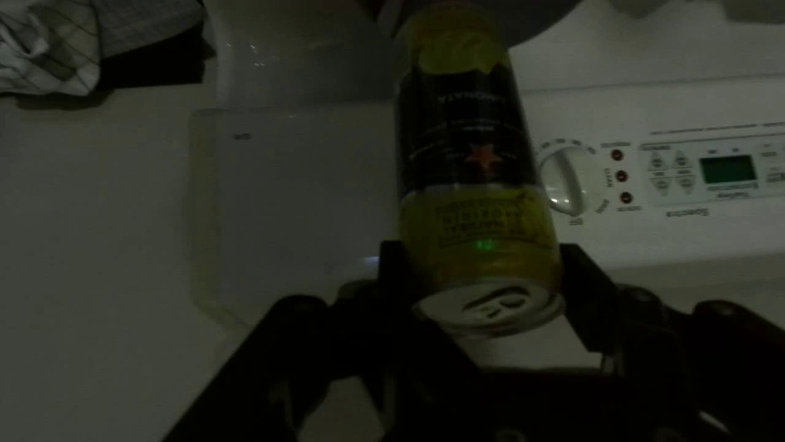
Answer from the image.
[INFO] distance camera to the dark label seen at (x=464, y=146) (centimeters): 15.2
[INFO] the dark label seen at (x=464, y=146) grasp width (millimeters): 46
